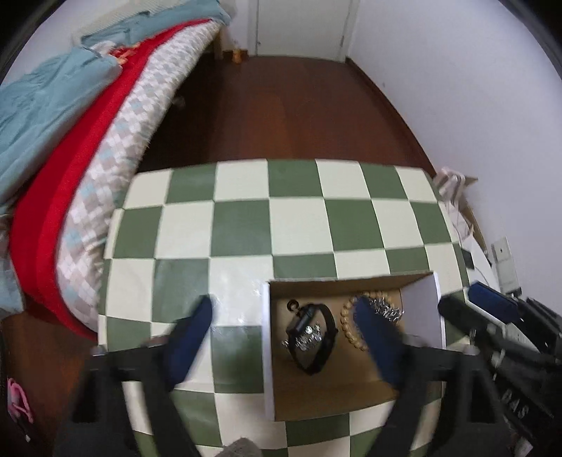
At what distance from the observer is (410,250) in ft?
0.904

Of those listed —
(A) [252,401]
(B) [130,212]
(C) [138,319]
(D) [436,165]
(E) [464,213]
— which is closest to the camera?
(A) [252,401]

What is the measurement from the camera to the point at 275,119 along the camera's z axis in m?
1.035

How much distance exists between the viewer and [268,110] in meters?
1.067

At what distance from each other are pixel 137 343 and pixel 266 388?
174mm

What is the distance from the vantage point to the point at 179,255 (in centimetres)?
24.6

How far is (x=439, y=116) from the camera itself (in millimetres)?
748

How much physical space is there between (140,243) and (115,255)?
47mm

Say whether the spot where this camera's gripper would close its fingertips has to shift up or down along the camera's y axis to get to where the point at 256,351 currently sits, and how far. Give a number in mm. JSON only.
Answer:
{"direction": "down", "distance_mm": 88}

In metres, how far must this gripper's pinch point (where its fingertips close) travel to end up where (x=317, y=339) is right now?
0.123

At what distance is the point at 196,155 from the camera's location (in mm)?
887

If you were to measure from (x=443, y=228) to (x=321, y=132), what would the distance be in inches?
35.44

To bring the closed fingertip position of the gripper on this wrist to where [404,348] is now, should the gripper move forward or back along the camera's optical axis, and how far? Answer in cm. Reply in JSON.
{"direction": "back", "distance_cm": 6.1}

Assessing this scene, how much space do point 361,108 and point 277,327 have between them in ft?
4.839

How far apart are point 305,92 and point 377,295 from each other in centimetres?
141.7

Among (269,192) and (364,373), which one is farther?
(269,192)

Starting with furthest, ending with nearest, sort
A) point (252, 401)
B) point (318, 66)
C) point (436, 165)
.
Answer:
point (318, 66)
point (436, 165)
point (252, 401)

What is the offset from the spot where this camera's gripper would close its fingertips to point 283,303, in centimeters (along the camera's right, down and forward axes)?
(0.1, 3.7, 10.3)

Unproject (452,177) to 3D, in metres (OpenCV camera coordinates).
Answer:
(0.574, -0.205, 0.540)

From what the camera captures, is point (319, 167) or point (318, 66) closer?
point (319, 167)

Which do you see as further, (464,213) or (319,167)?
(464,213)

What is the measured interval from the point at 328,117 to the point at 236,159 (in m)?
0.613

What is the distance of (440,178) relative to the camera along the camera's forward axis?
0.562 m

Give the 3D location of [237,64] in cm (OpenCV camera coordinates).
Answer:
(-38.7, -148.5, 136.8)

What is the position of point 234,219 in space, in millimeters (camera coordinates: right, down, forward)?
(-63, -25, 272)

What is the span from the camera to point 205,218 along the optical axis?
27.0 cm

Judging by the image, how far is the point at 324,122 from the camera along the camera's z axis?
106.1 cm
